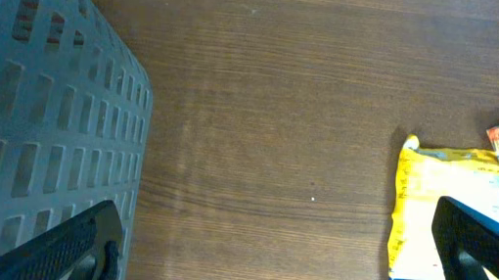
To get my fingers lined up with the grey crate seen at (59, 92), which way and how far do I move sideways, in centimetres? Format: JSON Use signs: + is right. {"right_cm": -13.4}
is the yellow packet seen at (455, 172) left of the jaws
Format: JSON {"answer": false}
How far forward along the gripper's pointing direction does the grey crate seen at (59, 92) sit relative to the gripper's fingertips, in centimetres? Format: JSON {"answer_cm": 10.6}
